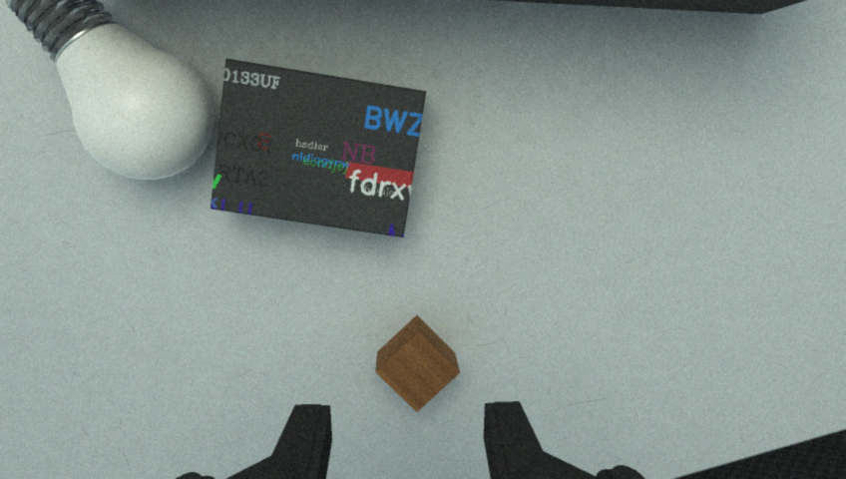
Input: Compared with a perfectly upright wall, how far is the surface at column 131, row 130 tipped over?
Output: About 75 degrees
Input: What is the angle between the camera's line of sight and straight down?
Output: About 10 degrees
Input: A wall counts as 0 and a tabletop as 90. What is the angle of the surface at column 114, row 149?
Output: About 58 degrees
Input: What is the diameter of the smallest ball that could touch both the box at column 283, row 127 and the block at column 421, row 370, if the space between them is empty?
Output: About 0.04 m
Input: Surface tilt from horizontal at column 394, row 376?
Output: About 0 degrees
